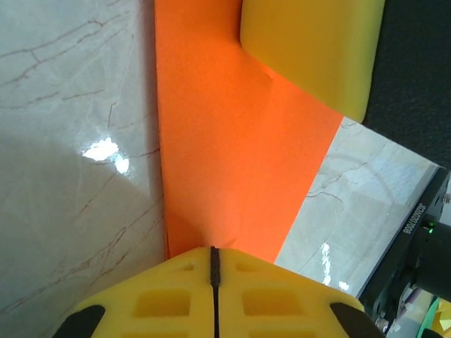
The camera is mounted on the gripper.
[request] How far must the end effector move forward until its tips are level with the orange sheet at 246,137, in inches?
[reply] 0.8 inches along the approach axis.
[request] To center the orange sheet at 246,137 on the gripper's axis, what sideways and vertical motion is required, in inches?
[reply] About 0.3 inches to the right and 1.1 inches up.
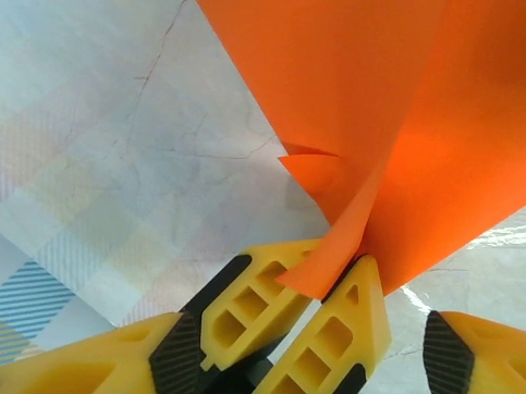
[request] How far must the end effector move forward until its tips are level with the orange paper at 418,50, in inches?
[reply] 1.6 inches along the approach axis.
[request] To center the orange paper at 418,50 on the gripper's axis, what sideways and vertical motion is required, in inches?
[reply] About 1.1 inches to the right and 2.1 inches up.
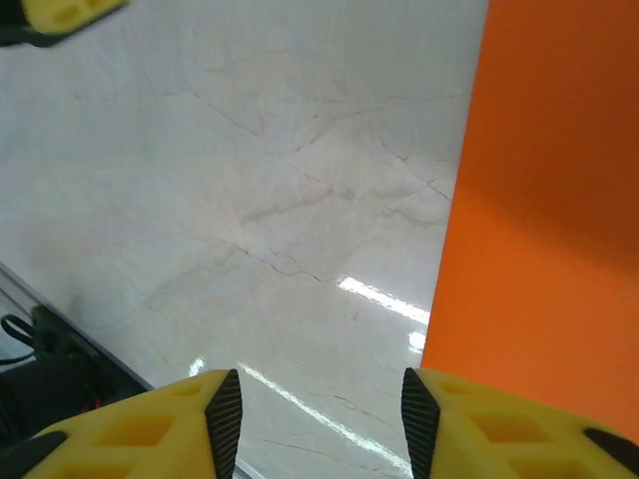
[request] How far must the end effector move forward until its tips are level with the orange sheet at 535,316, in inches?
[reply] 2.2 inches along the approach axis.
